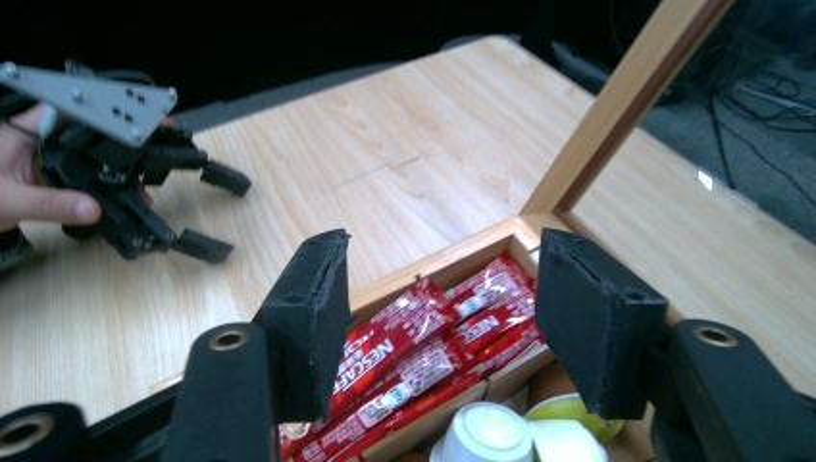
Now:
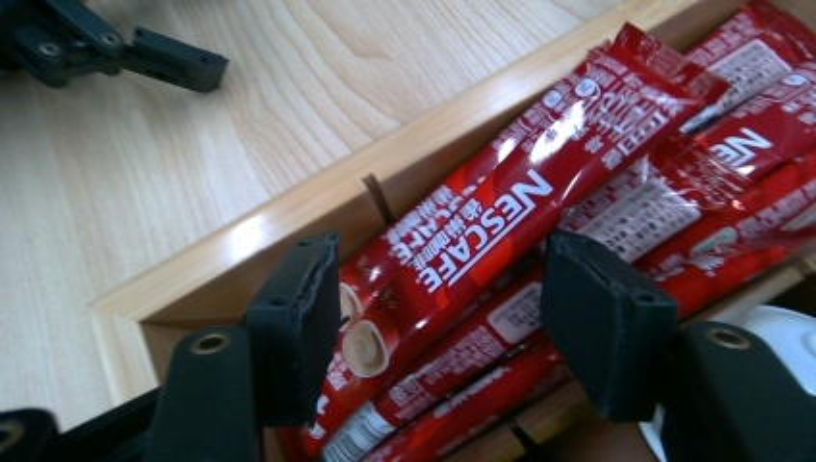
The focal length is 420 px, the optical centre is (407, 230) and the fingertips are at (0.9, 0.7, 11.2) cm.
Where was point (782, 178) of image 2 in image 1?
[501, 341]
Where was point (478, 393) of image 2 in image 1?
[348, 453]
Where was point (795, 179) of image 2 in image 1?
[507, 342]
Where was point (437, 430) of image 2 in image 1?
out of view
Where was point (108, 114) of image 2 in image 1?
[145, 273]
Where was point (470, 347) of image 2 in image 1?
[347, 427]
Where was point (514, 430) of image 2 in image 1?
[361, 460]
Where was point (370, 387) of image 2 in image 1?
[294, 447]
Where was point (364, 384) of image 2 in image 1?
[292, 444]
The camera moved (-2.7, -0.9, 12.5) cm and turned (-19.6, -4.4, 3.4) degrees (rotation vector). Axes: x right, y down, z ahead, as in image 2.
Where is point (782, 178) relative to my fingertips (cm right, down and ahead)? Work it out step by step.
In image 1: (501, 341)
Lens distortion: small
With the camera's turn undone = (501, 341) rotated by (19.6, 4.4, -3.4) degrees = (535, 189)
Disparity in x = 535 - 782 = -247 px
Pixels from centre = 535 - 407 = 128 px
Depth = (focal length * move right - pixels from centre * move ahead) / disparity = (420 * (-2.7) - 128 * 12.5) / (-247) = (-1134 - 1600) / (-247) = -2734 / (-247) = 11.1 cm
Right of the camera = (x - centre x) * depth / focal length = (782 - 407) * 11.1 / 420 = 9.9 cm
Down from the camera = (y - centre y) * depth / focal length = (178 - 230) * 11.1 / 420 = -1.4 cm
From the fingertips = (right, down, depth) - fingertips = (9.9, -1.4, 11.1) - (0.9, 0.7, 11.2) = (9.0, -2.1, -0.1) cm
Would the fingertips close on that exact spot? no
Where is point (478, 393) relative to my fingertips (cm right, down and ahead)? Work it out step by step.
In image 1: (348, 453)
Lens distortion: small
With the camera's turn undone = (348, 453) rotated by (19.6, 4.4, -3.4) degrees = (393, 293)
Disparity in y = 293 - 393 = -100 px
Pixels from centre = 293 - 230 = 63 px
Depth = (focal length * move down - pixels from centre * move ahead) / disparity = (420 * (-0.9) - 63 * 12.5) / (-100) = (-378 - 787.5) / (-100) = -1165.5 / (-100) = 11.7 cm
Right of the camera = (x - centre x) * depth / focal length = (478 - 407) * 11.7 / 420 = 2.0 cm
Down from the camera = (y - centre y) * depth / focal length = (393 - 230) * 11.7 / 420 = 4.5 cm
From the fingertips = (right, down, depth) - fingertips = (2.0, 4.5, 11.7) - (0.9, 0.7, 11.2) = (1.1, 3.8, 0.5) cm
Would the fingertips close on that exact spot? no
